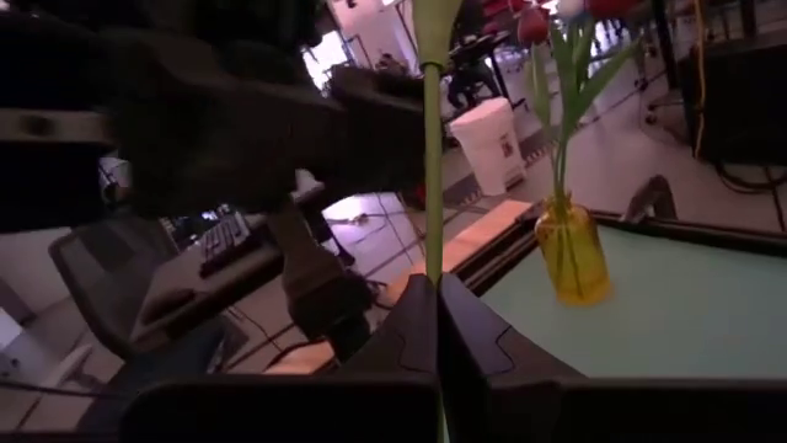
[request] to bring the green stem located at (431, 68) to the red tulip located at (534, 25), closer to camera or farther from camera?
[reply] farther
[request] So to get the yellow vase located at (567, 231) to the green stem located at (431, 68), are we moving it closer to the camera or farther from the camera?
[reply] closer
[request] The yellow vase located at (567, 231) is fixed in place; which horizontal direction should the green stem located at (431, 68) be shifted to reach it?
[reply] right
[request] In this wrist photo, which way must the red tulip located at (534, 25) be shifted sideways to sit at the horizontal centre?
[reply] left
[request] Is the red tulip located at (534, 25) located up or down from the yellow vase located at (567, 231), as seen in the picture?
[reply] up
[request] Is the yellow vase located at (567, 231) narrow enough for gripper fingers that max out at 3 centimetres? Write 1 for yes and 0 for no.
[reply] 0
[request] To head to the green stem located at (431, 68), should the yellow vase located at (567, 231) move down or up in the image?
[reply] up
